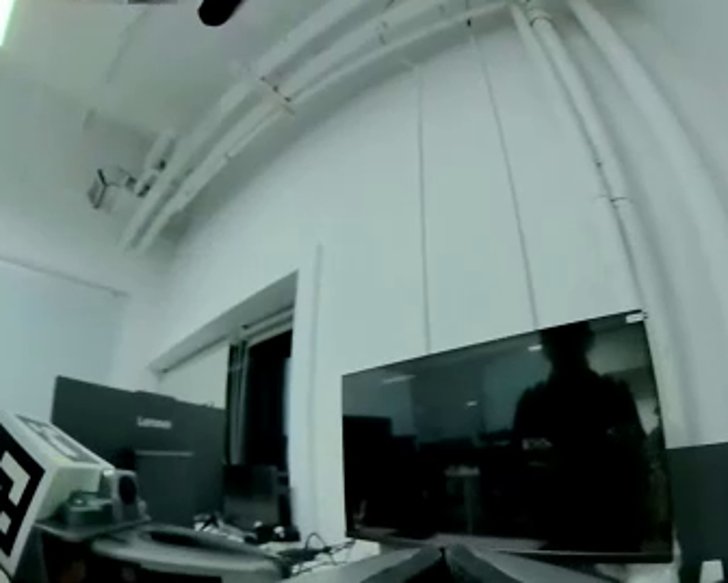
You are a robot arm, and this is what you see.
The image puts the surface at (x=310, y=278) at a depth of 1356 mm.
Of the surface at (x=397, y=189) and the surface at (x=529, y=111), the one sitting further away is the surface at (x=397, y=189).
As for the surface at (x=690, y=458) and the surface at (x=315, y=454), the farther away is the surface at (x=315, y=454).
The distance from the surface at (x=310, y=278) to the surface at (x=397, y=189) is 472 mm.
Comparing the surface at (x=310, y=360) with the surface at (x=291, y=311), the nearer to the camera is the surface at (x=310, y=360).
From the surface at (x=529, y=111) to the surface at (x=690, y=458) it is 1100 mm.
